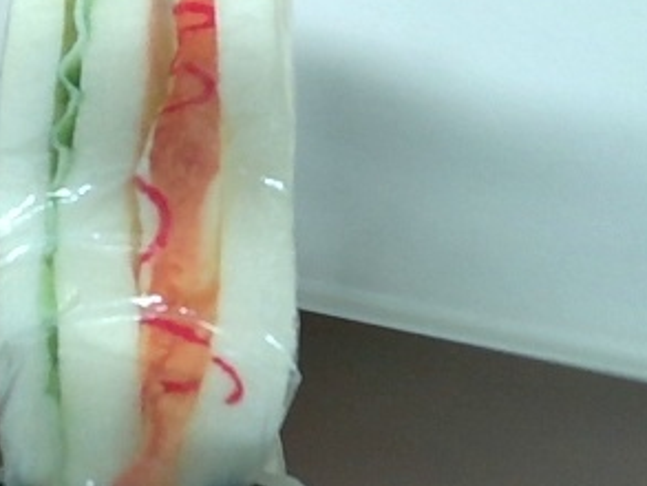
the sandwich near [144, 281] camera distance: 12 cm
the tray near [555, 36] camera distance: 36 cm
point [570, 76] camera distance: 37 cm
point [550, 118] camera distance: 37 cm
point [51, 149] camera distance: 13 cm
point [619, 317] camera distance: 41 cm
